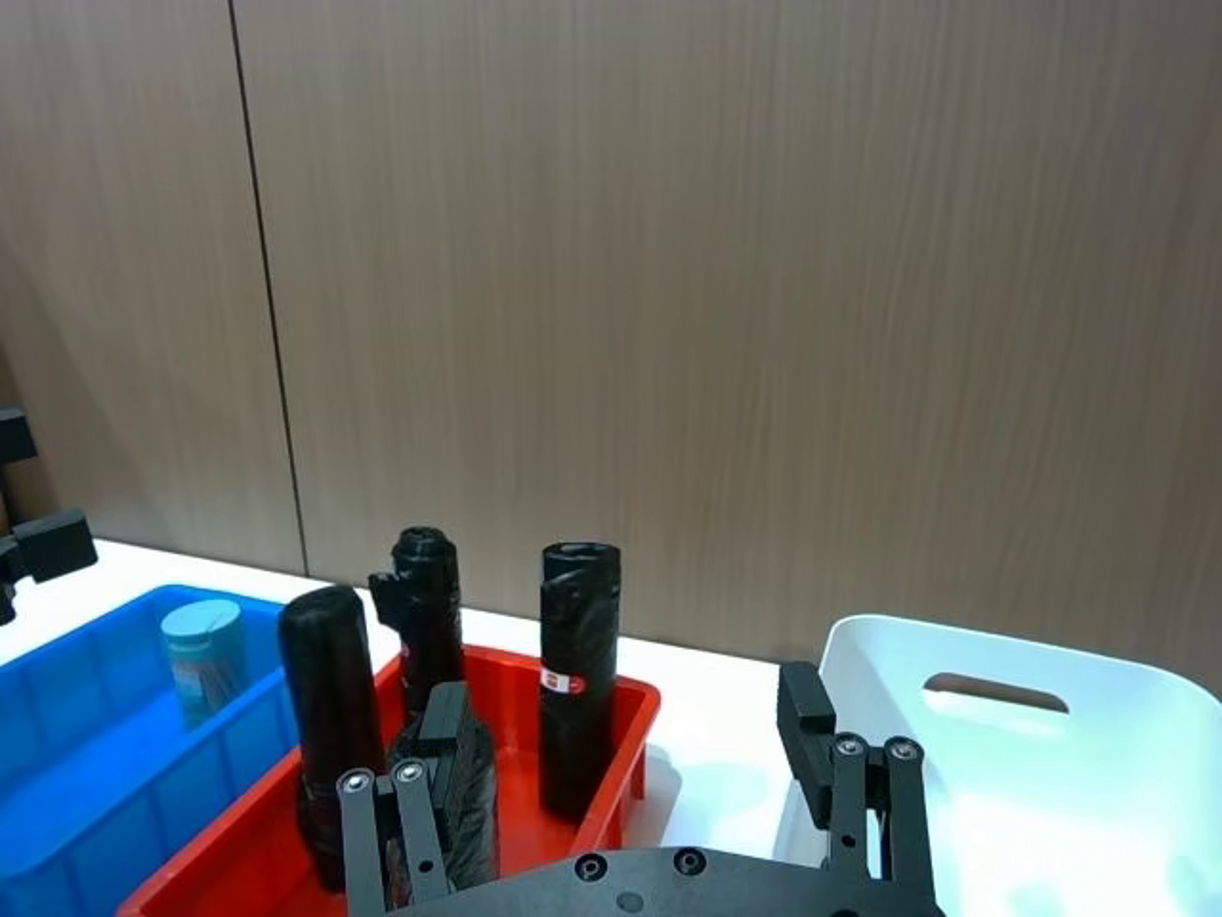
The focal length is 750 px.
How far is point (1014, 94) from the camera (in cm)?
45.5
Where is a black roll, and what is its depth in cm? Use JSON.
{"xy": [579, 593], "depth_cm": 41.6}
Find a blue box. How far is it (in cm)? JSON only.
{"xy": [104, 679], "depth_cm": 53.0}
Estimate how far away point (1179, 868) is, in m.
0.39
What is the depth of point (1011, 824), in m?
0.45
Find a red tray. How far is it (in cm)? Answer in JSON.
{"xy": [243, 868], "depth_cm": 36.6}
